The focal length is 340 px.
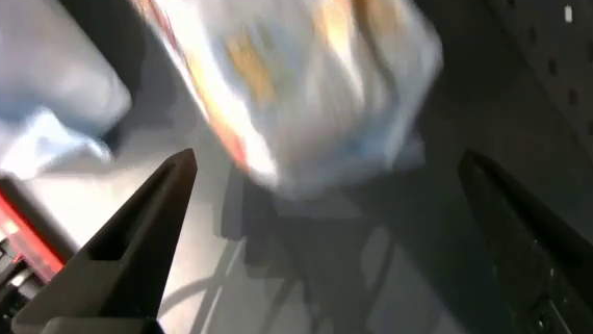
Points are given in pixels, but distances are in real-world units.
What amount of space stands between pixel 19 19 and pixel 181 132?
3.43 inches

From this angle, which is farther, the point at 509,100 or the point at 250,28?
the point at 509,100

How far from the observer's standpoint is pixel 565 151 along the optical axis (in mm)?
225

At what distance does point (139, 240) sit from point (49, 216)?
131 millimetres

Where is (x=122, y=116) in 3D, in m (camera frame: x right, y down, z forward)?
(-0.092, -0.027, 0.182)

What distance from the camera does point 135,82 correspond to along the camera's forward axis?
182 mm

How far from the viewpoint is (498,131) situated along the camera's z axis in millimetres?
219

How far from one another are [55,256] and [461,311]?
0.235 m

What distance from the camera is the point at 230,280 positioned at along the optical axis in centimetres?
18.6

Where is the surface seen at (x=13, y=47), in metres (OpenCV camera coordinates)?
(-0.084, -0.035, 0.103)

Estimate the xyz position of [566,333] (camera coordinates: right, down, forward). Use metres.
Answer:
(0.059, 0.036, 0.074)

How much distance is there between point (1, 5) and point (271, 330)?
0.583 ft

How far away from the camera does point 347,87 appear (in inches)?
4.20

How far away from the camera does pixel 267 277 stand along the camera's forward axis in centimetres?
19.0

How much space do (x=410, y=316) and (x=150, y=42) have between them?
215 millimetres

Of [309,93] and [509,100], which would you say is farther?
[509,100]

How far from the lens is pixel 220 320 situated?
0.184 meters

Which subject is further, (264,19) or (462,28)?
(462,28)

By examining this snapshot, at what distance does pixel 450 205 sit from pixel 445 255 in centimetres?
3.1

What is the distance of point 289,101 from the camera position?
0.105 m

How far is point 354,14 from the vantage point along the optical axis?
0.358ft
